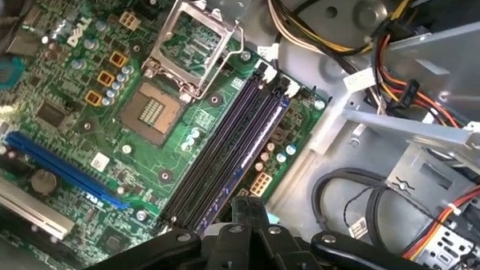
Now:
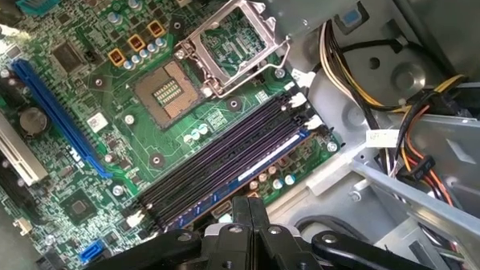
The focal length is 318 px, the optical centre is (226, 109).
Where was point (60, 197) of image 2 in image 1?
[93, 239]
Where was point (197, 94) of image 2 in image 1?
[178, 103]
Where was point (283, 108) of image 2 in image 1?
[260, 87]
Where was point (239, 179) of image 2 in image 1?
[242, 166]
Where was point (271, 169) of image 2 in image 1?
[269, 146]
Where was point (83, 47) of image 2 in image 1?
[62, 100]
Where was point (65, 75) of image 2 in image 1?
[55, 130]
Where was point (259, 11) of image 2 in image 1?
[202, 8]
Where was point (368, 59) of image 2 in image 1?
[325, 11]
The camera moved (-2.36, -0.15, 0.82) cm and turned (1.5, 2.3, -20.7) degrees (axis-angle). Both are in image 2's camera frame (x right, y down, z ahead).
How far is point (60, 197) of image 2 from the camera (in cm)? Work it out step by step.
In image 1: (93, 239)
Lens distortion: small
With the camera's turn undone = (93, 239) rotated by (-1.5, -2.3, 20.7) degrees = (36, 192)
Shift in x = 36 − 60 = -24 px
Pixels from centre = 36 − 226 = -190 px
Depth = (focal length × move right − pixels from centre × move ahead) ÷ shift = (318 × (-2.36) − (-190) × 0.82) ÷ (-24) = (-750.48 − (-155.8)) ÷ (-24) = -594.68 ÷ (-24) = 24.8 cm
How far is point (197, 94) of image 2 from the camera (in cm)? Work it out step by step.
In image 1: (178, 103)
Lens distortion: small
With the camera's turn undone = (178, 103) rotated by (-1.5, -2.3, 20.7) degrees = (169, 92)
Shift in x = 169 − 197 = -28 px
Pixels from centre = 169 − 226 = -57 px
Depth = (focal length × move right − pixels from centre × move ahead) ÷ shift = (318 × (-2.36) − (-57) × 0.82) ÷ (-28) = (-750.48 − (-46.74)) ÷ (-28) = -703.74 ÷ (-28) = 25.1 cm
